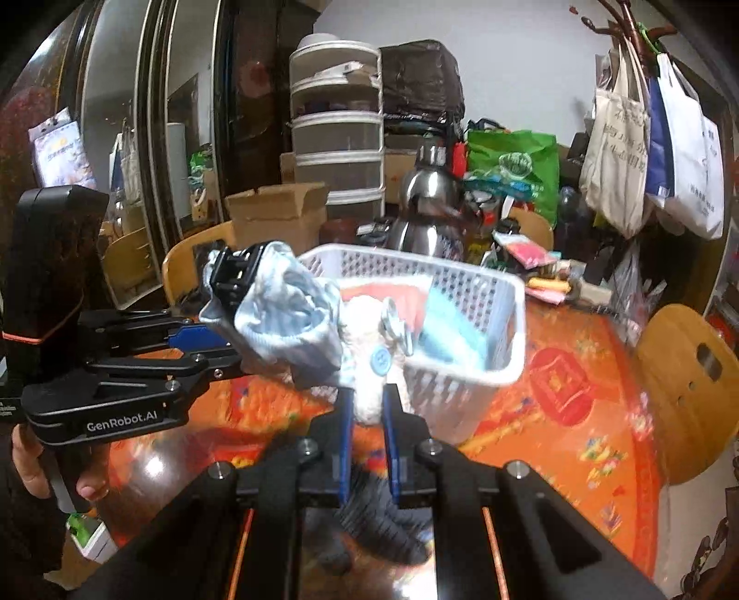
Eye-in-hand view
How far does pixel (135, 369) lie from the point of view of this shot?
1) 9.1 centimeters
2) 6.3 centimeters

1)

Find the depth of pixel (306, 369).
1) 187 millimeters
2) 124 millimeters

2)

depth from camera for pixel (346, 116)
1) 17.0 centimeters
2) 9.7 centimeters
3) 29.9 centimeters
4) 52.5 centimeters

4)

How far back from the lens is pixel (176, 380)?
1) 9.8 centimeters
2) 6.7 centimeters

1)

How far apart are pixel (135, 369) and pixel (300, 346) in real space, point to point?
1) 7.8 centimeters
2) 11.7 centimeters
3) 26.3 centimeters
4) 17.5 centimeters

1)

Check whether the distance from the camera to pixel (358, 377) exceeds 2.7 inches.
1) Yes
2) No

1)

